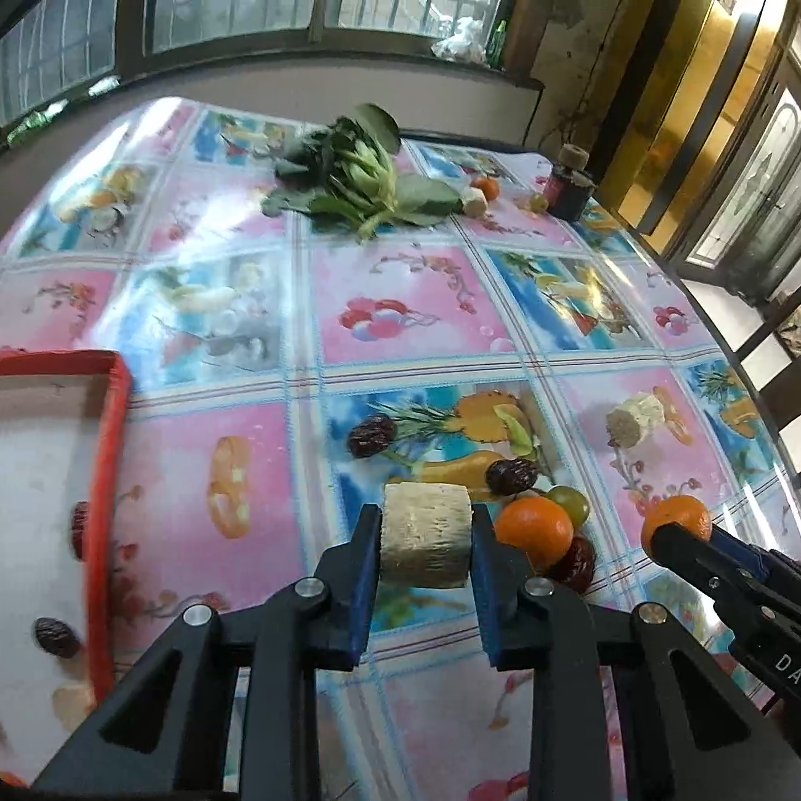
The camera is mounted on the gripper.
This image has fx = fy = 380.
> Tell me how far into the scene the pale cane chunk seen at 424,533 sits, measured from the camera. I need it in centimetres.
10.2 centimetres
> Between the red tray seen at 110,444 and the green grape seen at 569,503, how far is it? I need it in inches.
9.0 inches
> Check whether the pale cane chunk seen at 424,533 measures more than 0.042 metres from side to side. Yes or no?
no
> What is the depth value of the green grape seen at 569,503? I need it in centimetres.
17.4 centimetres
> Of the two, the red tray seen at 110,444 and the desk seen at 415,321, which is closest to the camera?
the red tray
